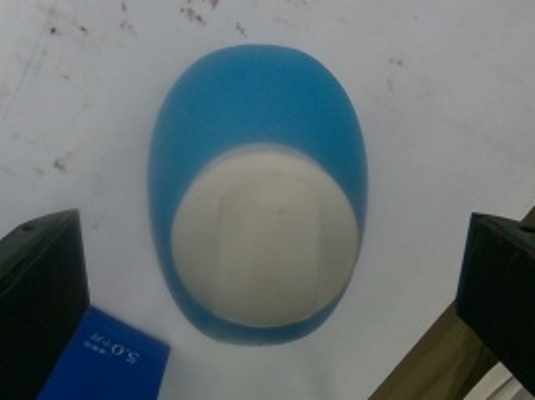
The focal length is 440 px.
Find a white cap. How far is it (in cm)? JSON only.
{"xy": [264, 237], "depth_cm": 6.7}
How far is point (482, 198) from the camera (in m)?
0.270
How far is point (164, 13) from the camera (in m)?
0.243
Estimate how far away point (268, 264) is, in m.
0.069
